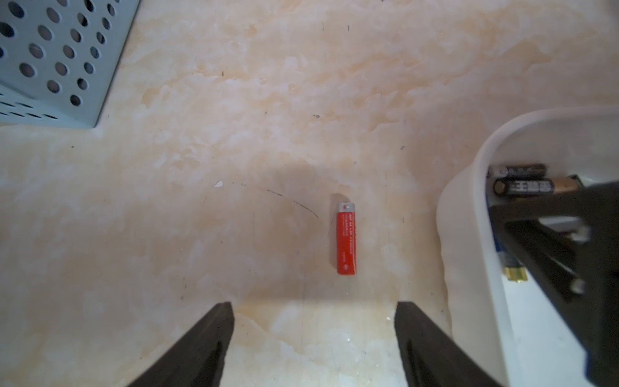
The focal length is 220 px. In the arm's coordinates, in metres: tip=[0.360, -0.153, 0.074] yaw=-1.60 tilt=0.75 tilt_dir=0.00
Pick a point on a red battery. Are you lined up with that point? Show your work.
Red battery: pixel (347, 227)
Going straight down, the gripper lands at: (314, 291)
Error right in the image ≈ 0.024 m
Error up in the image ≈ 0.041 m
Image right, in the arm's axes = (cos(yaw), sin(yaw)) = (cos(-1.60), sin(-1.60)) = (-0.029, -1.000)
Image up, in the arm's axes = (-sin(yaw), cos(yaw)) = (1.000, -0.029)
Move = error right · image right + error up · image up = 0.024 · (-0.029, -1.000) + 0.041 · (1.000, -0.029) = (0.040, -0.025) m
Goal = tip + move = (0.360, -0.153) + (0.040, -0.025) = (0.400, -0.178) m
Length of the move = √(0.040² + (-0.025)²) = 0.047 m
Lined up (within 0.02 m)? 0.047 ≥ 0.02, so no
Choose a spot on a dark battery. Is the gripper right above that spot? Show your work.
Dark battery: pixel (532, 171)
Going straight down, the gripper lands at: (314, 291)
Error right in the image ≈ 0.162 m
Error up in the image ≈ 0.078 m
Image right, in the arm's axes = (cos(yaw), sin(yaw)) = (cos(-1.60), sin(-1.60)) = (-0.029, -1.000)
Image up, in the arm's axes = (-sin(yaw), cos(yaw)) = (1.000, -0.029)
Move = error right · image right + error up · image up = 0.162 · (-0.029, -1.000) + 0.078 · (1.000, -0.029) = (0.073, -0.164) m
Goal = tip + move = (0.360, -0.153) + (0.073, -0.164) = (0.433, -0.317) m
Length of the move = √(0.073² + (-0.164)²) = 0.180 m
Lined up (within 0.02 m)? 0.180 ≥ 0.02, so no
